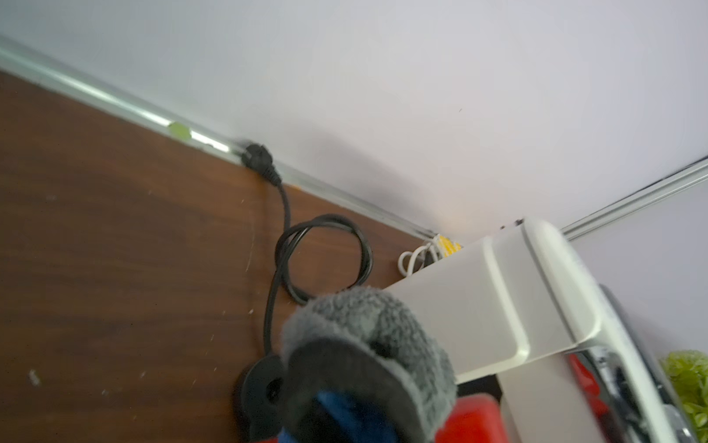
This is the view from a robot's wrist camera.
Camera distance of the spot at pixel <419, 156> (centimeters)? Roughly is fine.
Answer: 45 centimeters, roughly.
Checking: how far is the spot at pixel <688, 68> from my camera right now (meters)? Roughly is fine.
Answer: It's 0.38 meters away.
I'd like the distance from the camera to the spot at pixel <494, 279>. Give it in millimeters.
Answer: 226 millimeters.
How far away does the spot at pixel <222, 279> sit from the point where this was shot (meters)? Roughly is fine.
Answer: Maybe 0.29 meters.
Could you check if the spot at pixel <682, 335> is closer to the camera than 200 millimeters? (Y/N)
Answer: N.
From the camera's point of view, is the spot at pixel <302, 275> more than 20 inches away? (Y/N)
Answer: N.
